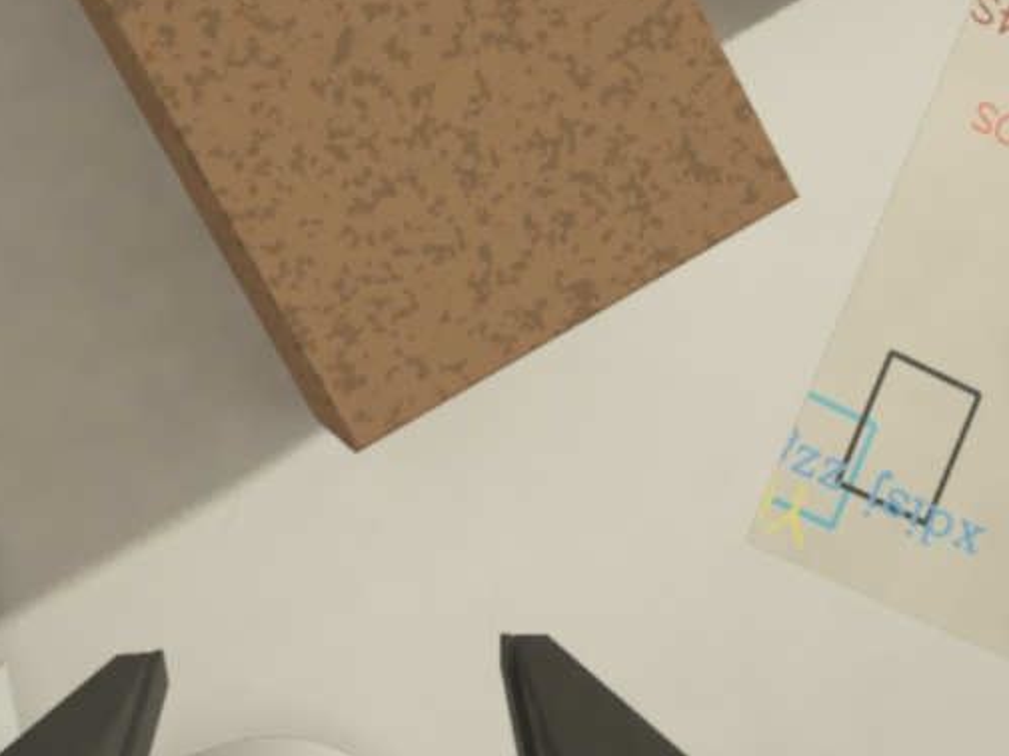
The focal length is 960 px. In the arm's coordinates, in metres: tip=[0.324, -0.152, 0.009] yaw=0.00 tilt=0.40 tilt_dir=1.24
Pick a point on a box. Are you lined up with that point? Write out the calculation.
Box: at (422, 117)
Where the gripper would land: (302, 547)
Gap right in the image ≈ 0.017 m
Gap up in the image ≈ 0.078 m
Image right, in the arm's axes = (cos(yaw), sin(yaw)) = (cos(0.00), sin(0.00)) = (1.000, 0.000)
Image up, in the arm's axes = (-sin(yaw), cos(yaw)) = (0.000, 1.000)
Move = gap right × image right + gap up × image up = 0.017 × (1.000, 0.000) + 0.078 × (0.000, 1.000) = (0.017, 0.078) m
Goal = tip + move = (0.324, -0.152) + (0.017, 0.078) = (0.341, -0.074) m
Length of the move = √(0.017² + 0.078²) = 0.080 m
Lined up (within 0.02 m)? 0.080 ≥ 0.02, so no
